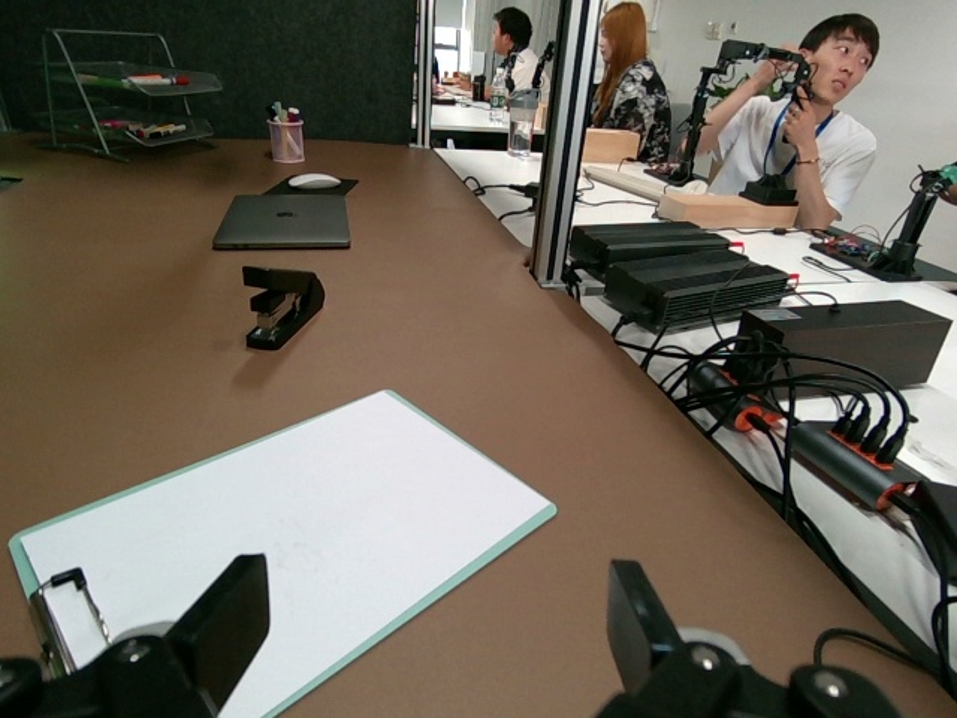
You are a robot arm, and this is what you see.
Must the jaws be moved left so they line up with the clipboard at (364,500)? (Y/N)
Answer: Y.
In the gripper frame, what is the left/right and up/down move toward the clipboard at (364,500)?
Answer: Left: 0.075 meters, down: 0.076 meters.
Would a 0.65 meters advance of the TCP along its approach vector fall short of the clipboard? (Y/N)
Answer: N.
